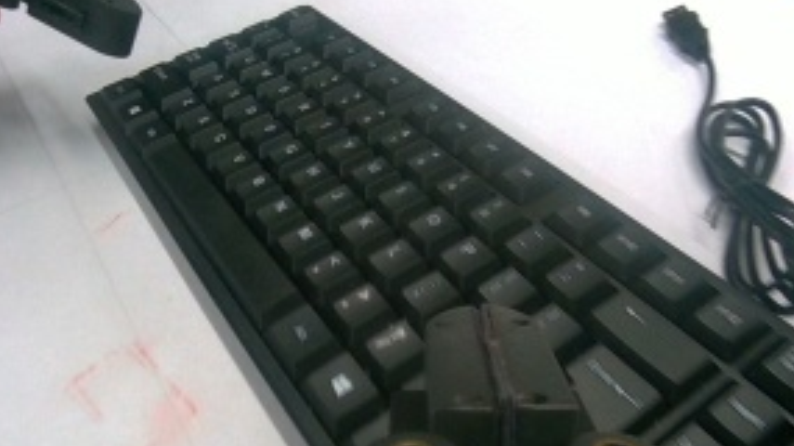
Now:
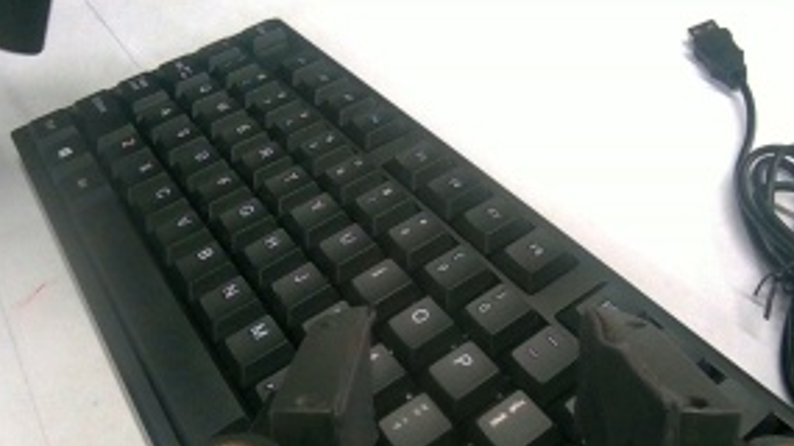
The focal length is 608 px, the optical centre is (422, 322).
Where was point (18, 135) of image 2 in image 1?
[91, 99]
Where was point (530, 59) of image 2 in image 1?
[526, 39]
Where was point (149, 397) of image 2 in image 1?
[217, 284]
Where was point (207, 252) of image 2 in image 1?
[260, 179]
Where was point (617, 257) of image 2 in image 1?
[594, 189]
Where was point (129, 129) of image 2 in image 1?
[187, 92]
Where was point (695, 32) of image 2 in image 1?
[668, 15]
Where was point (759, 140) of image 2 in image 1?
[716, 99]
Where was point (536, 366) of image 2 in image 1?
[524, 252]
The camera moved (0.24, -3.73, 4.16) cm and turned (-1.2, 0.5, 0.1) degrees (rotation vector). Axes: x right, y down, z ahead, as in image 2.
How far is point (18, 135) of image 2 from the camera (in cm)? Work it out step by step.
Match in image 1: (91, 99)
Lens distortion: small
With the camera's turn undone = (91, 99) rotated by (1.2, -0.5, -0.1) degrees = (81, 84)
Disparity in x = 81 − 18 = 63 px
Pixels from centre = 81 − 422 = -341 px
Depth = (focal length × move right − pixels from centre × move ahead) ÷ disparity = (608 × 0.24 − (-341) × 4.16) ÷ 63 = (145.92 − (-1418.56)) ÷ 63 = 1564.48 ÷ 63 = 24.8 cm
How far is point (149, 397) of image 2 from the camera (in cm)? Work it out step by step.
Match in image 1: (217, 284)
Lens distortion: small
With the camera's turn undone = (217, 284) rotated by (1.2, -0.5, -0.1) degrees = (211, 271)
Disparity in y = 271 − 397 = -126 px
Pixels from centre = 271 − 322 = -51 px
Depth = (focal length × move down − pixels from centre × move ahead) ÷ disparity = (608 × (-3.73) − (-51) × 4.16) ÷ (-126) = (-2267.84 − (-212.16)) ÷ (-126) = -2055.68 ÷ (-126) = 16.3 cm
